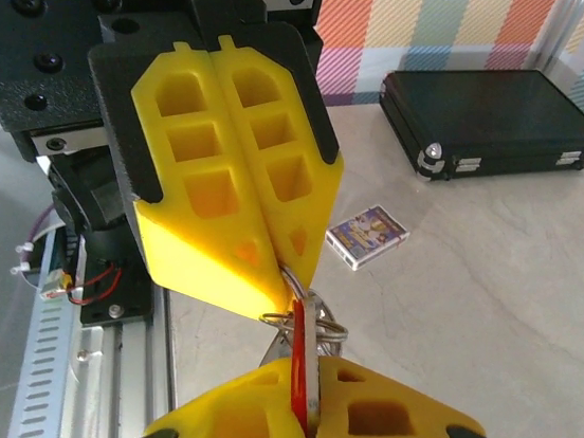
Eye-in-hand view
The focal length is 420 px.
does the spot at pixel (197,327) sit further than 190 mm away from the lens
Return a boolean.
true
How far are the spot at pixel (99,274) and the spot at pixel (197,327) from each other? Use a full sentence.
The Euclidean distance from the spot at pixel (99,274) to the spot at pixel (197,327) measures 120 mm.
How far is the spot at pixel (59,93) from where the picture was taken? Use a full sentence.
From the look of it, the spot at pixel (59,93) is 114 mm from the camera.
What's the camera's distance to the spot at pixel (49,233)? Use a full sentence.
The spot at pixel (49,233) sits 496 mm from the camera.
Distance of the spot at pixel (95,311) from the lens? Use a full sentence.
The scene depth at the spot at pixel (95,311) is 423 mm.
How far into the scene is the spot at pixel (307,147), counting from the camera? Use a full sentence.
The camera is separated from the spot at pixel (307,147) by 100 mm.
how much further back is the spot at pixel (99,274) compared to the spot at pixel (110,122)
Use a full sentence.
With the spot at pixel (110,122) set to zero depth, the spot at pixel (99,274) sits at 357 mm.
